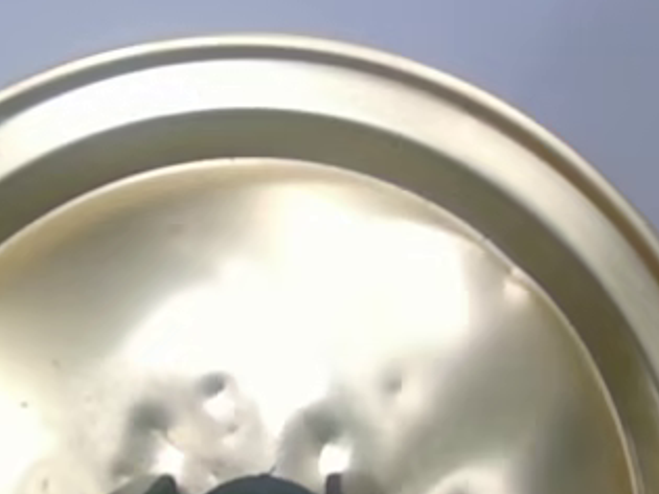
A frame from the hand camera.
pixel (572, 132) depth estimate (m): 0.391
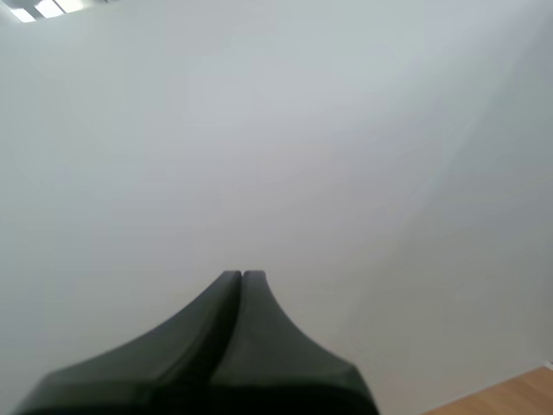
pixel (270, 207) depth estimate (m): 0.544
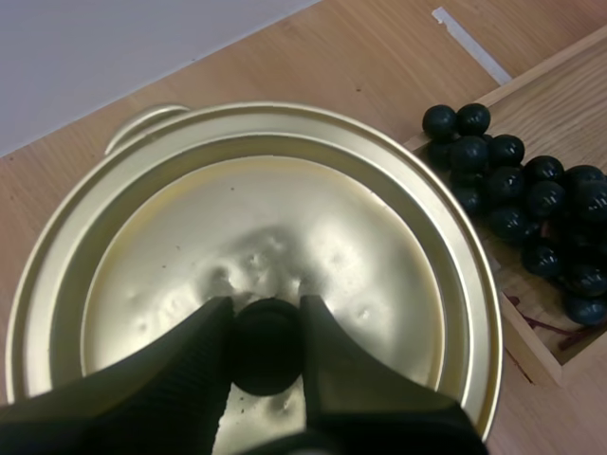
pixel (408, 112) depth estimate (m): 0.269
